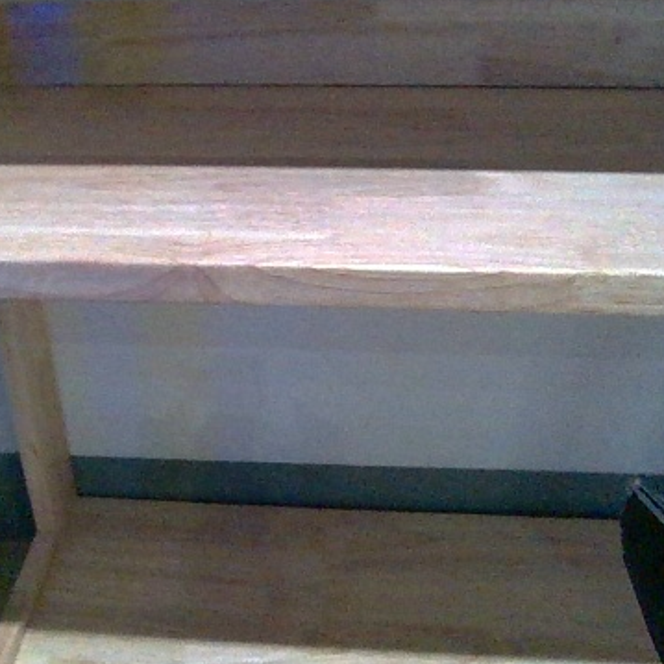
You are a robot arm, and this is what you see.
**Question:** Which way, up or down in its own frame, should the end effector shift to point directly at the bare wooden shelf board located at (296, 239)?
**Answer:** down

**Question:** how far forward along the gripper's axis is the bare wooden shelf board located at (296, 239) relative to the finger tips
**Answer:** ~0.19 meters

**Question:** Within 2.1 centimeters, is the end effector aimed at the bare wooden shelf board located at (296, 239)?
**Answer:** no

